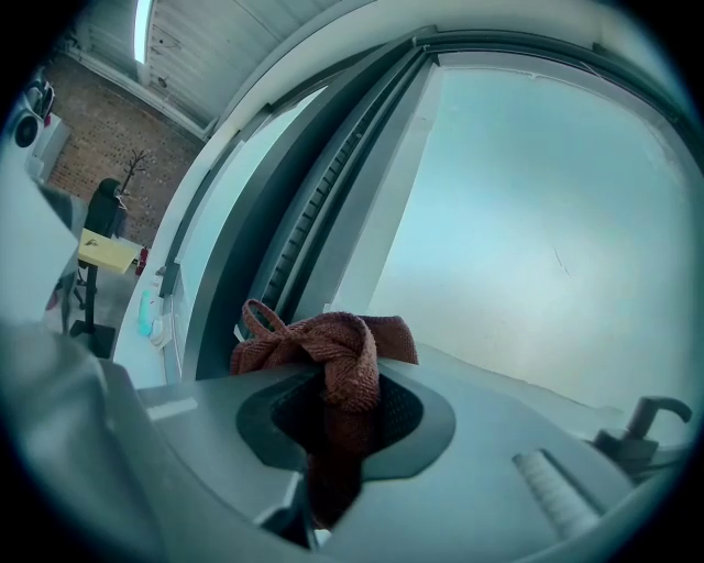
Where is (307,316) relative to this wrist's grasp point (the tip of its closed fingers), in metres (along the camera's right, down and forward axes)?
(-0.042, -0.008, 0.073)

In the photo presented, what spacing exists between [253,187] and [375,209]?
0.504ft

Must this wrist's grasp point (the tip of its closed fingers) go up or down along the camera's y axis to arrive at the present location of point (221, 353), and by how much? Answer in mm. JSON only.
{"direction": "down", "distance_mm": 33}

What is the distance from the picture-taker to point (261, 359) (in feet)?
0.29

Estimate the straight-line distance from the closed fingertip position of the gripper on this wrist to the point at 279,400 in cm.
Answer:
5.6

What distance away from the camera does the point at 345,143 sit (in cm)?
16.1

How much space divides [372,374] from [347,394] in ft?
0.05

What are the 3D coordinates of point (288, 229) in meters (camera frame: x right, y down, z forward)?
(-0.059, -0.043, 0.148)

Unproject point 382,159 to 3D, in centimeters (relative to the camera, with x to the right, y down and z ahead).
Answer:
(4.2, -16.0, 20.2)

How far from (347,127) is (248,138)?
1922 millimetres

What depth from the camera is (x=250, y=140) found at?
1127 millimetres

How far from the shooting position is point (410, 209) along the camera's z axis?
0.623ft

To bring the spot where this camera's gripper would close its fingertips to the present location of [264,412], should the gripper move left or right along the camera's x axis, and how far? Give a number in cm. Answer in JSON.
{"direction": "left", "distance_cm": 2.4}

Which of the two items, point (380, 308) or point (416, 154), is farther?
point (416, 154)

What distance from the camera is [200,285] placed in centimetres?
17.1

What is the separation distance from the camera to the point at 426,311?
15.2 cm

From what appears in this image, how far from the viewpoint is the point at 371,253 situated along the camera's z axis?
7.84 inches

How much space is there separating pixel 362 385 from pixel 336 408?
0.02m

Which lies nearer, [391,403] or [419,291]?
[391,403]

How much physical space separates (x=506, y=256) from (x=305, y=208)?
0.20 meters

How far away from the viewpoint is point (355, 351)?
3.27 inches

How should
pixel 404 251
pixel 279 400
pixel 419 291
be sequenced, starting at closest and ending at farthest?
pixel 279 400, pixel 419 291, pixel 404 251

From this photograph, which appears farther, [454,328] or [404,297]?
[404,297]

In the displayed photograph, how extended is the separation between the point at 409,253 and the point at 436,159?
14.8 cm

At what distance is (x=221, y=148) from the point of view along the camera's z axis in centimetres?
164.9

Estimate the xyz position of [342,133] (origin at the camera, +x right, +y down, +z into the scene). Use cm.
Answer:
(-1.1, -16.7, 16.1)

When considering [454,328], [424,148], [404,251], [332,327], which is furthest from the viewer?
[424,148]
